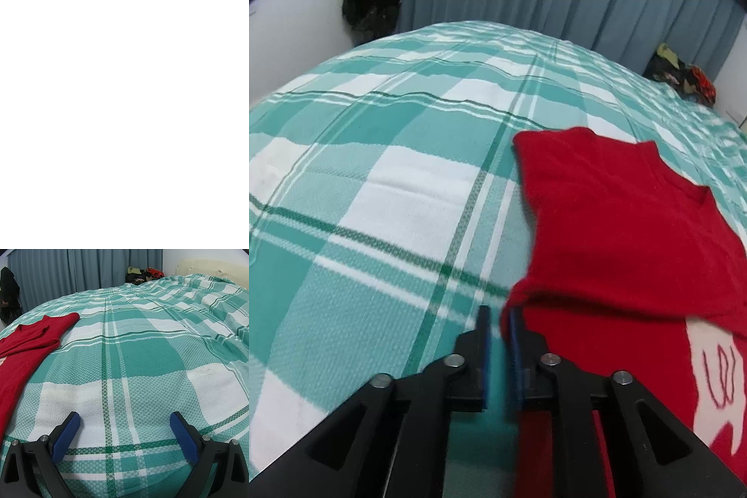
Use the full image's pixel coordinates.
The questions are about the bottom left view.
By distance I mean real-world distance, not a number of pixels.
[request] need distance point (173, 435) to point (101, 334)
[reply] Around 184 mm
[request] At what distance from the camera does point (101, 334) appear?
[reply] Around 196 mm
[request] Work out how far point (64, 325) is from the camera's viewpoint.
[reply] Around 232 mm
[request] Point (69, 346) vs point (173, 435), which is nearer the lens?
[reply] Point (173, 435)
